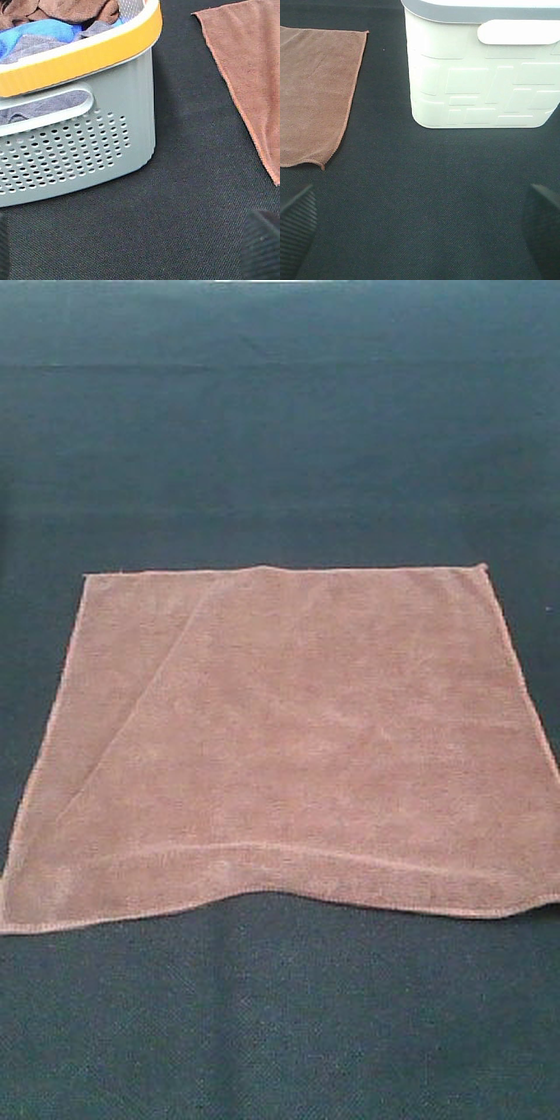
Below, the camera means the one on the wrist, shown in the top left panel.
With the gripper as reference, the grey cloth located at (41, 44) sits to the left.
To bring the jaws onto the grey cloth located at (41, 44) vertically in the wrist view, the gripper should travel 0.007 m up.
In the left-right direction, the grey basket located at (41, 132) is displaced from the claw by 0.067 m left.
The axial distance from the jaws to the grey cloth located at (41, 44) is 0.370 m.
